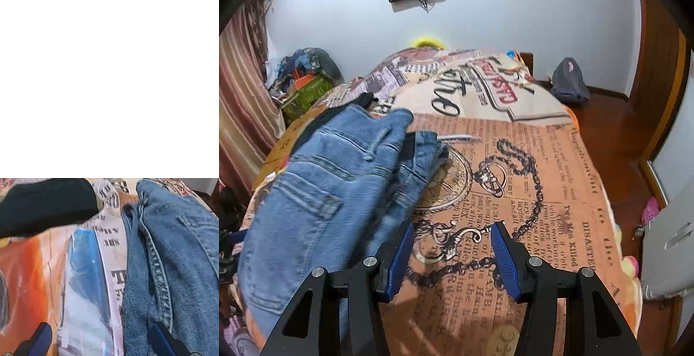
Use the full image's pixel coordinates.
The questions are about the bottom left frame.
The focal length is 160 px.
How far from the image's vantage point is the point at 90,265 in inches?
7.64

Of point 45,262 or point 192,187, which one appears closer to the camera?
point 45,262

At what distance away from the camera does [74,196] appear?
0.32 metres

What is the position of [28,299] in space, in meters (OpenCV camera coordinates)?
(-0.108, 0.042, 0.192)

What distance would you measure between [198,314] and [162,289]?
40 mm

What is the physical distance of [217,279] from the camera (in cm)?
12.1

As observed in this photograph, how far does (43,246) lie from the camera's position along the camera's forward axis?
25.9 centimetres

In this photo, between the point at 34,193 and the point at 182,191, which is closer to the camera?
the point at 34,193

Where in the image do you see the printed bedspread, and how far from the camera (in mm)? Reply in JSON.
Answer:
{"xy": [17, 271], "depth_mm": 213}

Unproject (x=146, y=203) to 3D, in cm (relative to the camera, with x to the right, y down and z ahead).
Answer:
(5.4, -9.4, 22.0)

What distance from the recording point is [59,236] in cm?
28.3

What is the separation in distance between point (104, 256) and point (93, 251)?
1.9 cm

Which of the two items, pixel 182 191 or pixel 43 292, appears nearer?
pixel 43 292

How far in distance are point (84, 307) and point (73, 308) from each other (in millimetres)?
12

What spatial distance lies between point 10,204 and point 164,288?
1.179ft

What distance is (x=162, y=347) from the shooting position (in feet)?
0.28

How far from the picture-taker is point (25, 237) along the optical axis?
0.29 m

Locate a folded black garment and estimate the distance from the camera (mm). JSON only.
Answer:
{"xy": [43, 211], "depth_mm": 295}
